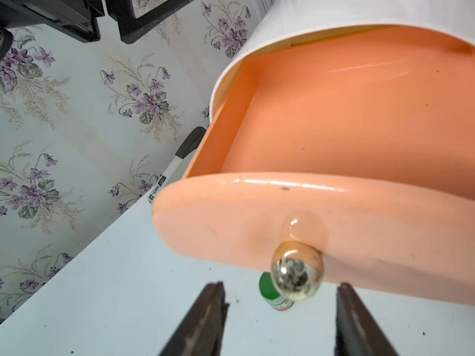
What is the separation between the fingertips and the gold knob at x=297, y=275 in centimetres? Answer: 2.2
